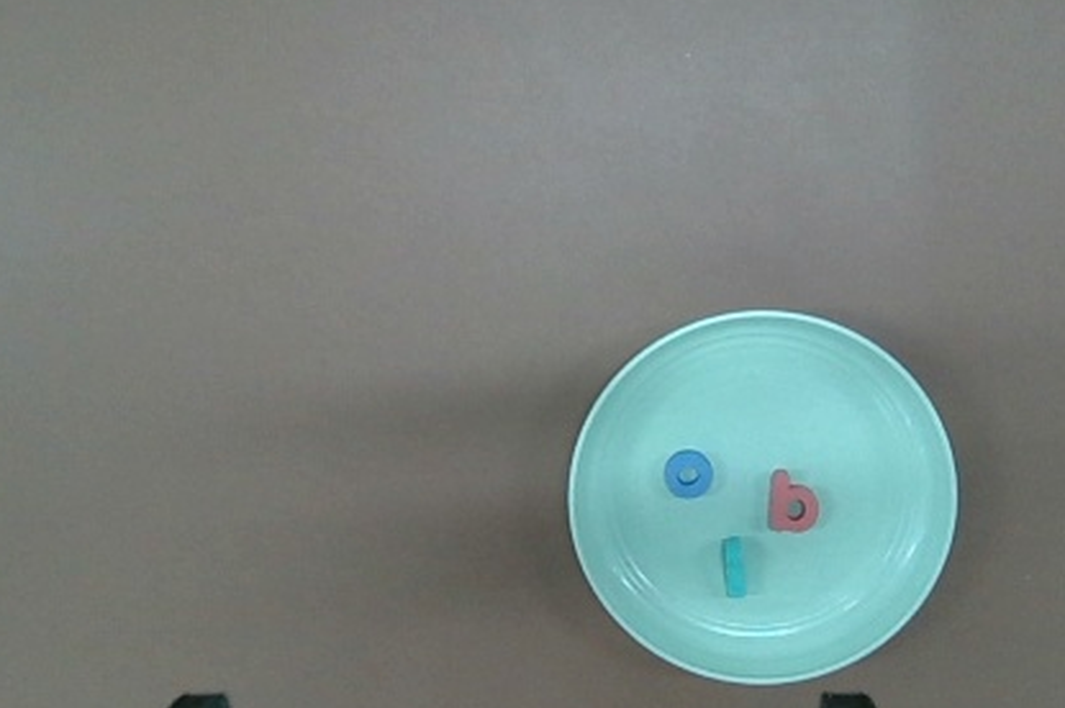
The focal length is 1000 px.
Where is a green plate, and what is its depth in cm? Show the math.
Location: (763, 391)
Edges: (628, 631), (897, 362)
Apparent size = sqrt((897 - 628)^2 + (631 - 362)^2) = 380 px
Physical size: about 19.6 cm
Distance from the camera = focal length * physical size / apparent size = 1000 * 19.6 / 380 = 51.6 cm
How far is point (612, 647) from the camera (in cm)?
54.8
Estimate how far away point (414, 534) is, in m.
0.547
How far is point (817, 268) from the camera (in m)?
0.515
